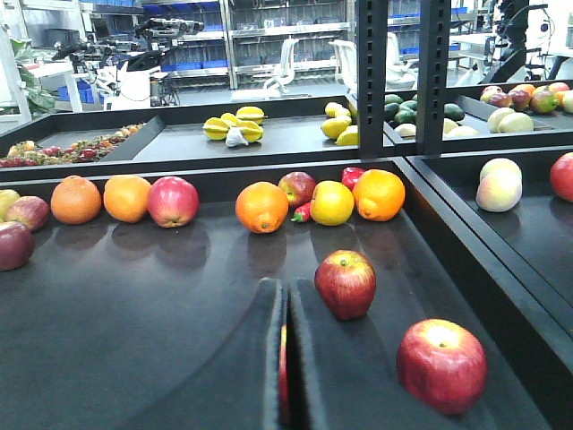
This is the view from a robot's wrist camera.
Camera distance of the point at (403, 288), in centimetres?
60.7
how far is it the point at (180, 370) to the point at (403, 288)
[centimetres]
30.8
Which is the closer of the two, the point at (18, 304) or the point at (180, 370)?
point at (180, 370)
